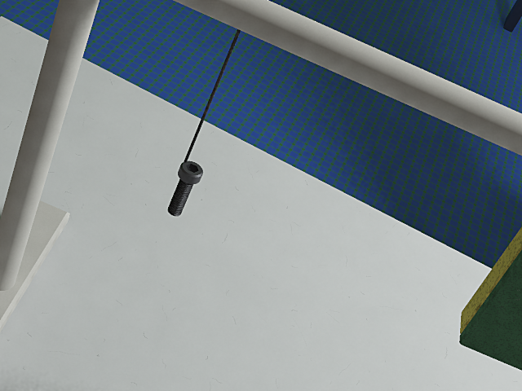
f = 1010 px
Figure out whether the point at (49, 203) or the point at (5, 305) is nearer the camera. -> The point at (5, 305).
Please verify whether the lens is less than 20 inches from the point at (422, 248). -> No.
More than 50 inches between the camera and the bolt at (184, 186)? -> No.
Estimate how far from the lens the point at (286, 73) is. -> 97.5 inches.
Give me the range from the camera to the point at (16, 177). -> 21.4 inches.
